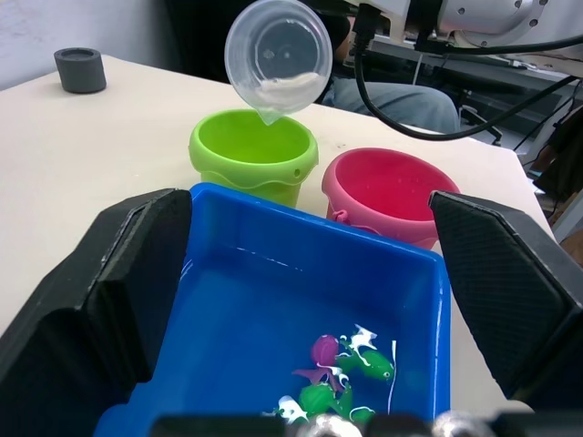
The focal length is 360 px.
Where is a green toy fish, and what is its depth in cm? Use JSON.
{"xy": [371, 361], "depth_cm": 23.9}
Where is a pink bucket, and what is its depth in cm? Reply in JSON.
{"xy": [377, 188], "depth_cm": 35.3}
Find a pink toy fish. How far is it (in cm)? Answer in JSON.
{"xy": [324, 350], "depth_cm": 24.5}
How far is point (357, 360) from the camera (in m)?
0.24
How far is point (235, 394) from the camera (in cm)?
22.7
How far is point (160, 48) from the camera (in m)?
0.92
